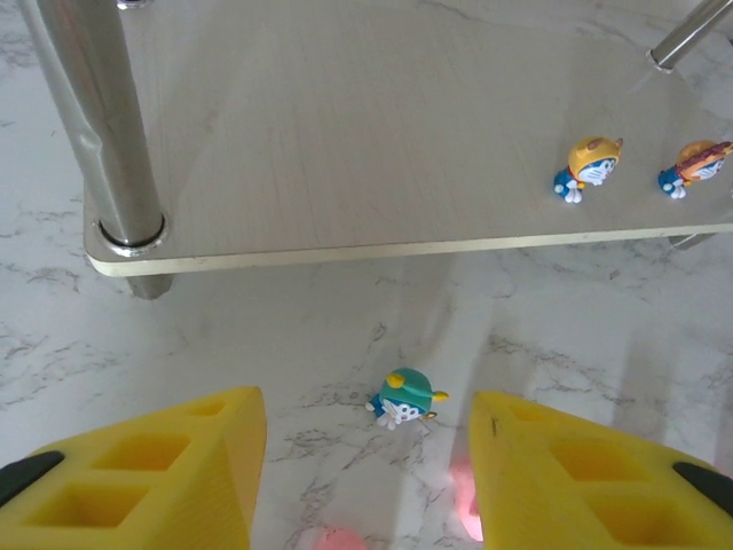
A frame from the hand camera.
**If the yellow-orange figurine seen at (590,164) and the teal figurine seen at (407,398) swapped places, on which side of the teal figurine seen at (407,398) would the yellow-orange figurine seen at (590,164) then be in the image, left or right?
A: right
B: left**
B: left

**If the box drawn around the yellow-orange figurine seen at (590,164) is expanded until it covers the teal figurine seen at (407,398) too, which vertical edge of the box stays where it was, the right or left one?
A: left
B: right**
B: right

